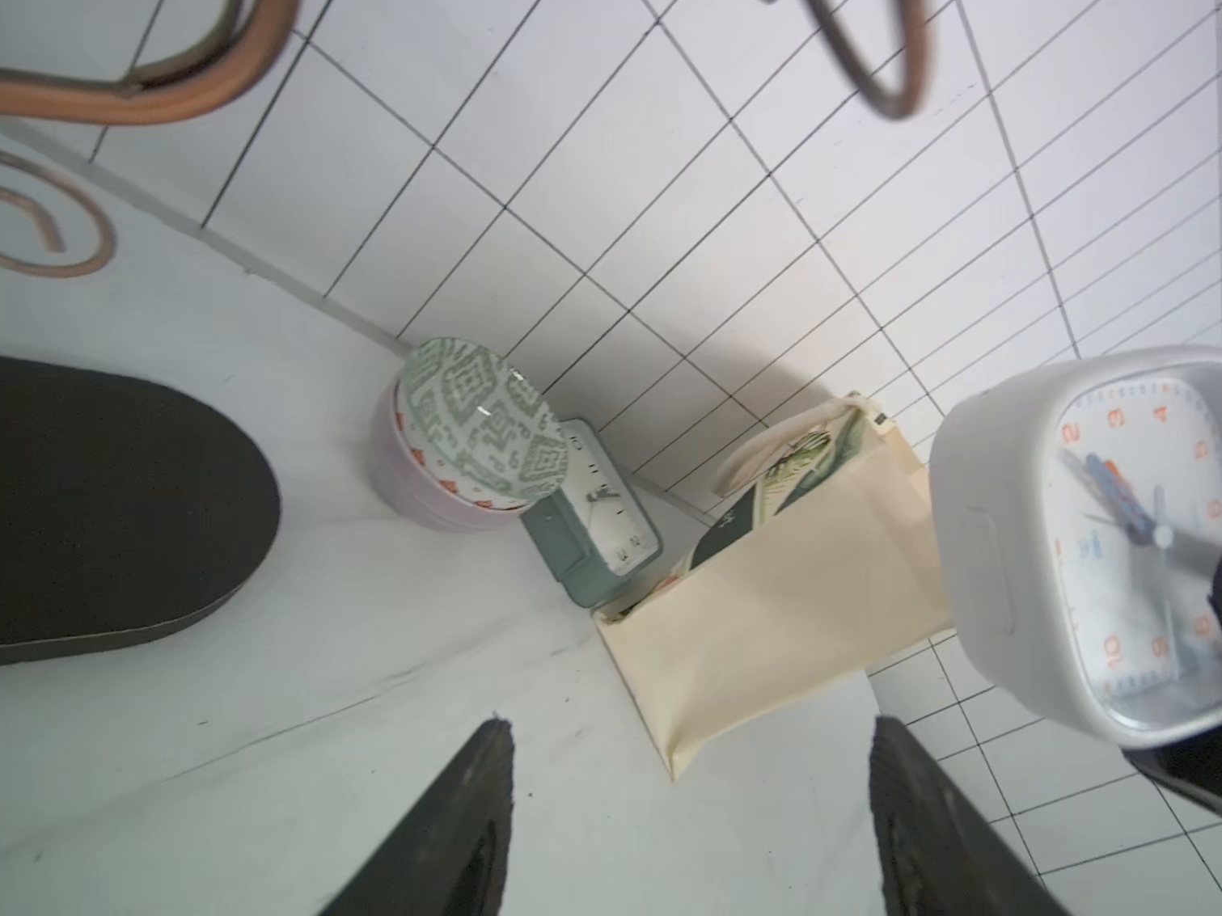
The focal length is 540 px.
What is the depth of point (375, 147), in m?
0.368
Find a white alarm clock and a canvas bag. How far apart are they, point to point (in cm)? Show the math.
White alarm clock: at (1108, 466), depth ~ 15.7 cm
Canvas bag: at (806, 587), depth ~ 38.7 cm
Offset in the image plane ~ 9.9 cm
Depth offset = 38.7 - 15.7 = 23.0 cm
Distance = sqrt(offset in the image plane**2 + depth offset**2) = sqrt(9.9**2 + 23.0**2) = 25.0 cm
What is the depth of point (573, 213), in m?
0.425
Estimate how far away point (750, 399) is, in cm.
60.1
